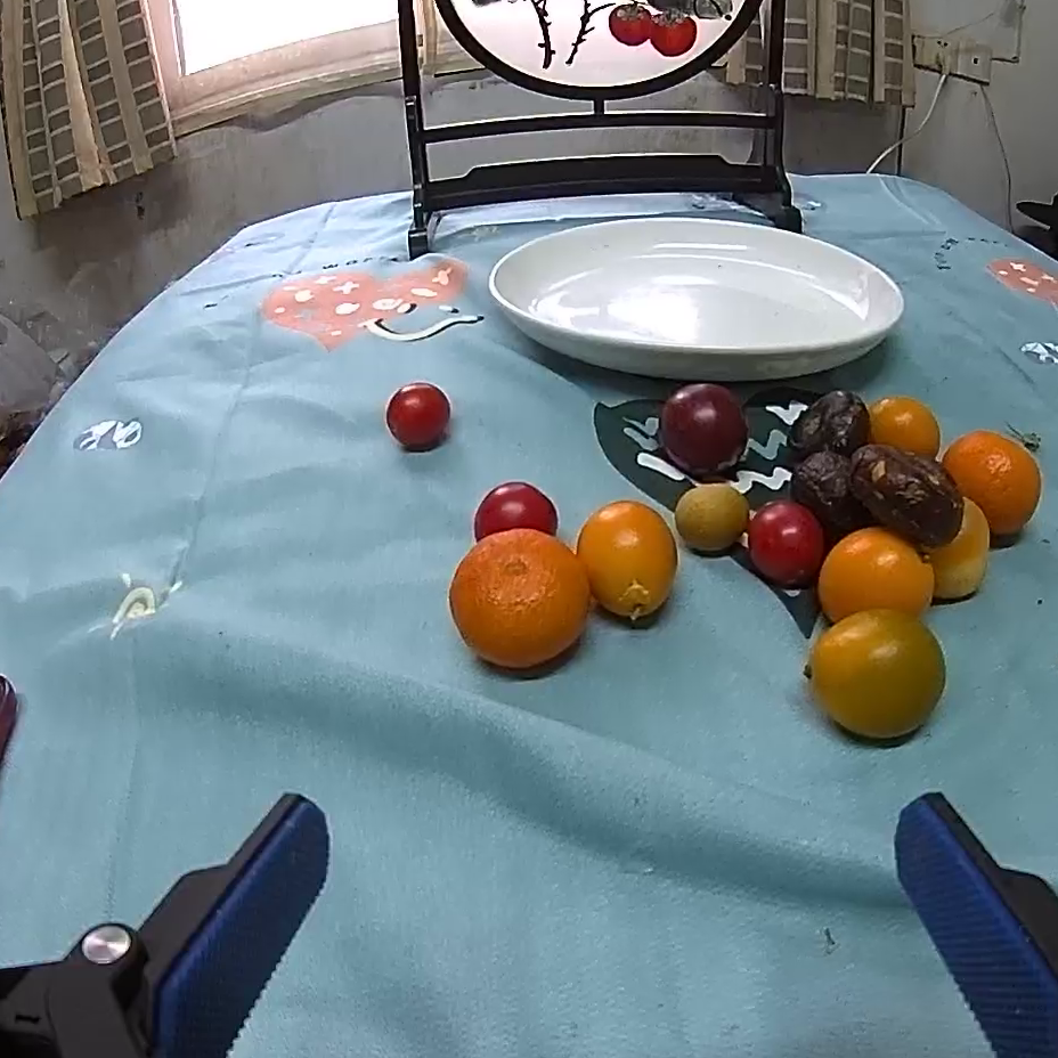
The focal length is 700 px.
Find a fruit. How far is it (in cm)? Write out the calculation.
Location: (756, 525)
Opposite edges: (768, 581), (802, 504)
Size in the image = sqrt((802 - 768)**2 + (581 - 504)**2) = 84 px
Physical size ~ 3.0 cm
Distance = focal length * physical size / size in the image = 700 * 3.0 / 84 = 25.0 cm
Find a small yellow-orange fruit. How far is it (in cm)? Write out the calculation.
Location: (627, 558)
Opposite edges: (609, 503), (653, 617)
Size in the image = sqrt((653 - 609)**2 + (617 - 503)**2) = 122 px
Physical size ~ 4.1 cm
Distance = focal length * physical size / size in the image = 700 * 4.1 / 122 = 23.5 cm
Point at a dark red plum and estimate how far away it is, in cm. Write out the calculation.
Location: (704, 429)
Opposite edges: (659, 432), (748, 432)
Size in the image = 748 - 659 = 89 px
Physical size ~ 3.8 cm
Distance = focal length * physical size / size in the image = 700 * 3.8 / 89 = 29.9 cm
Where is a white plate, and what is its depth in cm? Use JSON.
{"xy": [871, 302], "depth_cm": 40.3}
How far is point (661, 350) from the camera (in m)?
0.31
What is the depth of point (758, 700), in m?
0.21
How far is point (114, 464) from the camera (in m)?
0.32
